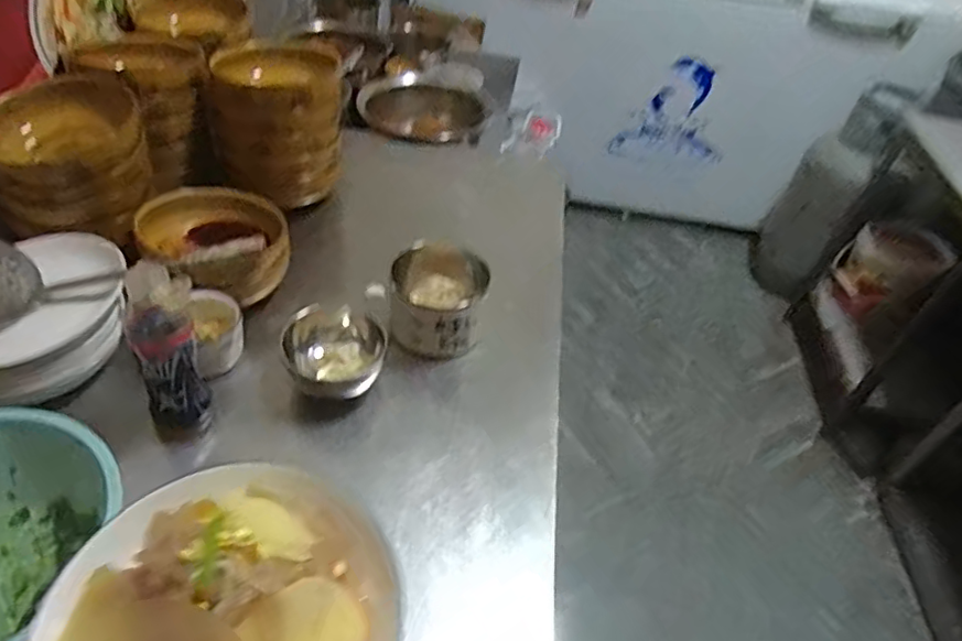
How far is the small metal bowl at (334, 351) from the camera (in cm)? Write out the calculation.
Endpoints: (280, 347), (387, 347)
True span ≈ 13.4 cm
Span in the image = 387 − 280 = 107 px
Focal length ≈ 650 px
Depth = focal length × true span / span in the image = 650 × 13.4 / 107 = 81.4 cm
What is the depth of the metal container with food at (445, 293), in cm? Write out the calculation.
Endpoints: (439, 243), (439, 360)
True span ≈ 15.9 cm
Span in the image = 360 − 243 = 117 px
Depth = focal length × true span / span in the image = 650 × 15.9 / 117 = 88.3 cm
